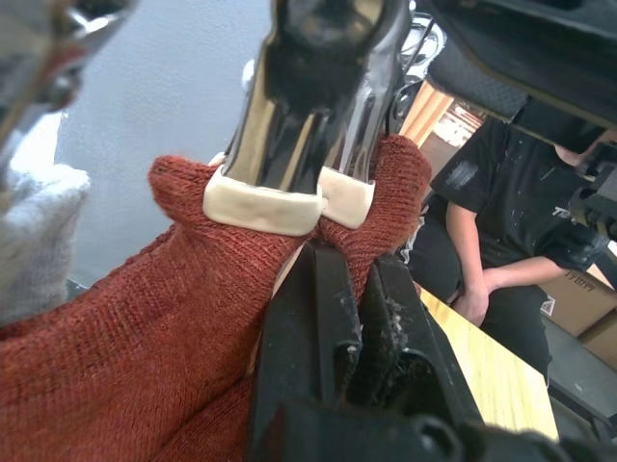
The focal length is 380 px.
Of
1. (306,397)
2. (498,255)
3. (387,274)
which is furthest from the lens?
(498,255)

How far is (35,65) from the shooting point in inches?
2.80

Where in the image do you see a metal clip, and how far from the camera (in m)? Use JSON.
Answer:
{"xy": [289, 192], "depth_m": 0.073}

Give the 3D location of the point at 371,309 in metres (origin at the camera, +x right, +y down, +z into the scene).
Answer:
(0.012, 0.015, 0.071)

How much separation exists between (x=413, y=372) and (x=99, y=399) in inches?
2.48

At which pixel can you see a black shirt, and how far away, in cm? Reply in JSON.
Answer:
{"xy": [500, 220], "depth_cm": 96.8}

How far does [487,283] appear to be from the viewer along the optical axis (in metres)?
0.972

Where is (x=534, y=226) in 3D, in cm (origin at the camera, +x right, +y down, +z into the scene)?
(57.9, -1.2, 95.5)

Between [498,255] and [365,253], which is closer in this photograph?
[365,253]

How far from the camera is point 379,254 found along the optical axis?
8.0 centimetres

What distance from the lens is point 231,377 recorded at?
3.22 inches

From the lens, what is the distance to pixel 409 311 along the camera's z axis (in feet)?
0.225

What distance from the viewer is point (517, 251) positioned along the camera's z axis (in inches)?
39.22

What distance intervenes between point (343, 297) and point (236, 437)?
0.133ft

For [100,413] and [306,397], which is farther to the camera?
[100,413]

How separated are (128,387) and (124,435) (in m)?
0.011

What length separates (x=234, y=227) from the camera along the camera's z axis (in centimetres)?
7.3

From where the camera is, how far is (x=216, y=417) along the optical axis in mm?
83
